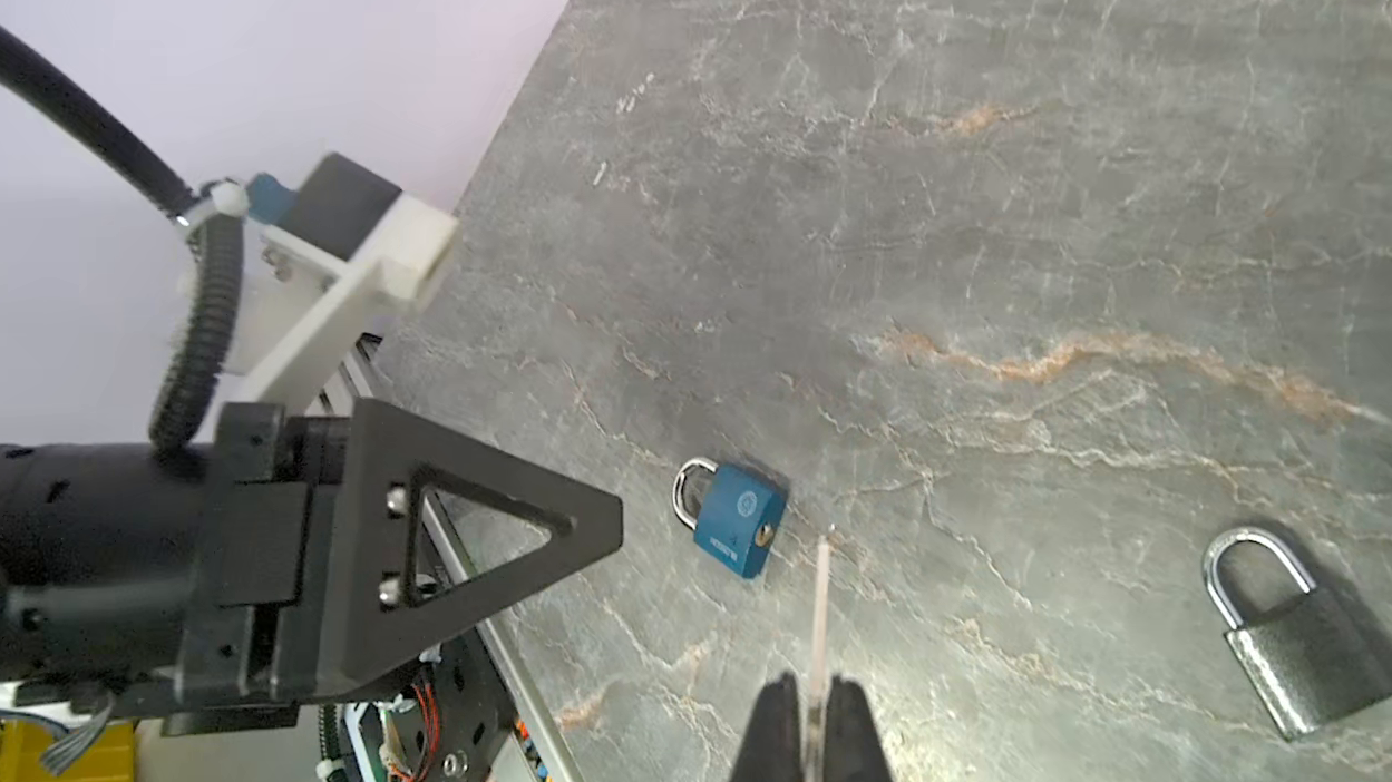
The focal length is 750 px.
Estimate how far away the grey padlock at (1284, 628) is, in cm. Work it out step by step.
Real size ~ 3.0 cm
Edge pixels: (1237, 657), (1335, 597)
Apparent size = sqrt((1335 - 1237)**2 + (657 - 597)**2) = 115 px
Distance = focal length * real size / apparent size = 750 * 3.0 / 115 = 19.6 cm
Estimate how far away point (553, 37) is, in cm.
60.7
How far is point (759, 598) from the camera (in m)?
0.328
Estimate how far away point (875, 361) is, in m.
0.331
